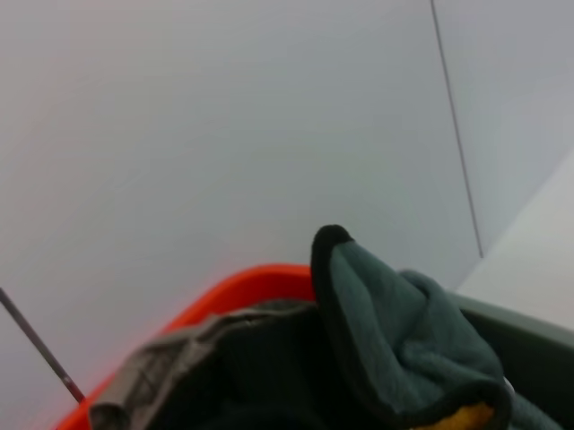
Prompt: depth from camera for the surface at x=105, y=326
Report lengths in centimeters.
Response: Roughly 29 centimeters from the viewpoint.

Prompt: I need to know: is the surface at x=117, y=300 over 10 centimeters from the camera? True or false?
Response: True

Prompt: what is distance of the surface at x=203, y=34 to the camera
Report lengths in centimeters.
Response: That's 30 centimeters.

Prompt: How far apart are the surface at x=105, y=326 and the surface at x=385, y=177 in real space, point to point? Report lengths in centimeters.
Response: I'd say 24 centimeters.

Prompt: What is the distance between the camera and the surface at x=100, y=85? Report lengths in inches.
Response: Around 11 inches.

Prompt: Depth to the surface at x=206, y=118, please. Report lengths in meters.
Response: Around 0.31 meters.

